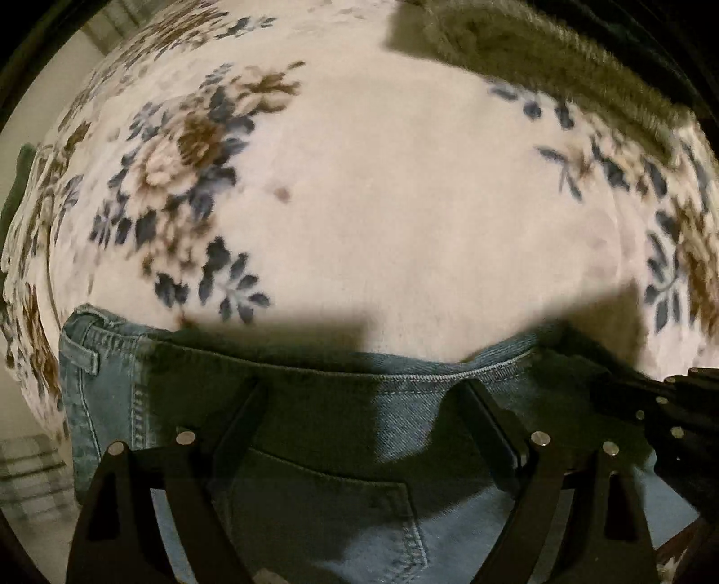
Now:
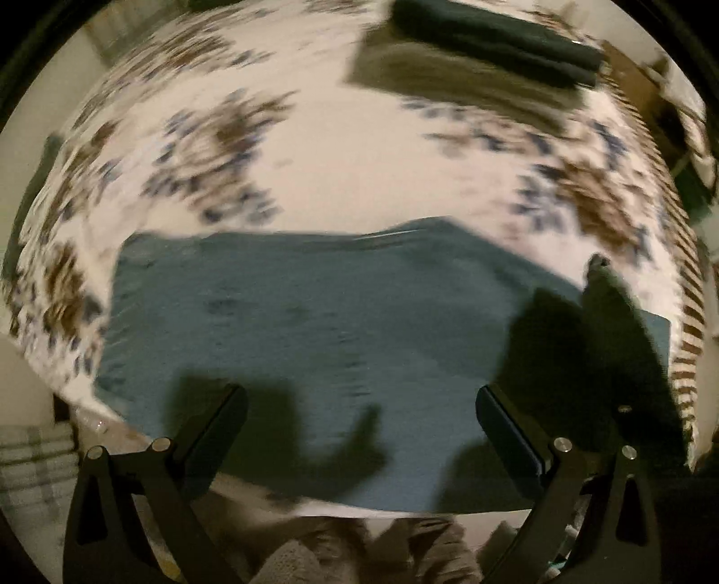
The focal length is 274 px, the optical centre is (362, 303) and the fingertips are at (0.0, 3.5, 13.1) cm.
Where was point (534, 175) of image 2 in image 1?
[659, 232]
